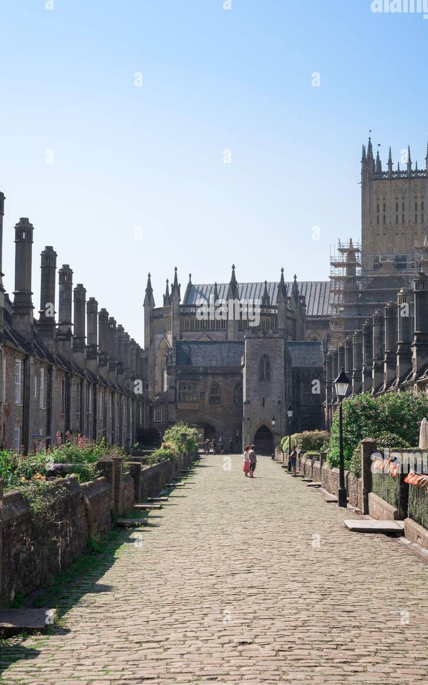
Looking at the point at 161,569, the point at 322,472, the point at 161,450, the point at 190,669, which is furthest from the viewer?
the point at 161,450

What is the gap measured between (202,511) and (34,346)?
17497 millimetres

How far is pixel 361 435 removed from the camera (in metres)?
29.0

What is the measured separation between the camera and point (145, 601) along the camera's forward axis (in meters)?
10.5

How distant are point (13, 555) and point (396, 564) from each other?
6.27 metres

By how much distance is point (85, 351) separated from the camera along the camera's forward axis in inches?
2014

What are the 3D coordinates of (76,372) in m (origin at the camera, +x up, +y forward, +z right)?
(-1.56, 44.94, -7.12)

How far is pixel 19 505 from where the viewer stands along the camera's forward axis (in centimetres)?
1063

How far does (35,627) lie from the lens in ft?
29.0

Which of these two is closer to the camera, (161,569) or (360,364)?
(161,569)

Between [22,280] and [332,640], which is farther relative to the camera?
[22,280]

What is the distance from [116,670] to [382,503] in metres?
14.1

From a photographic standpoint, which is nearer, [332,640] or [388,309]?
[332,640]

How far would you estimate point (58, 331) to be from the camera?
47073 millimetres

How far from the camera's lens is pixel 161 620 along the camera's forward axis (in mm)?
9354

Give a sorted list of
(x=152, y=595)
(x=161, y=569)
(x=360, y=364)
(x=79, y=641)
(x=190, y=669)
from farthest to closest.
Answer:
1. (x=360, y=364)
2. (x=161, y=569)
3. (x=152, y=595)
4. (x=79, y=641)
5. (x=190, y=669)

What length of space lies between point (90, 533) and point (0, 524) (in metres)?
5.50

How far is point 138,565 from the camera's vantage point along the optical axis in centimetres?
1339

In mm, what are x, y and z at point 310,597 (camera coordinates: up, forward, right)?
(-3104, 10553, 1174)

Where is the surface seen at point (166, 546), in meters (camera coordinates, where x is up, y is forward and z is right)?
(-3.65, 15.56, -0.85)

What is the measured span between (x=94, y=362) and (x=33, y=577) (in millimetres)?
43072

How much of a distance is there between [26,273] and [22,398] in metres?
5.92

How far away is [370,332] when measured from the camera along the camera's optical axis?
6357cm
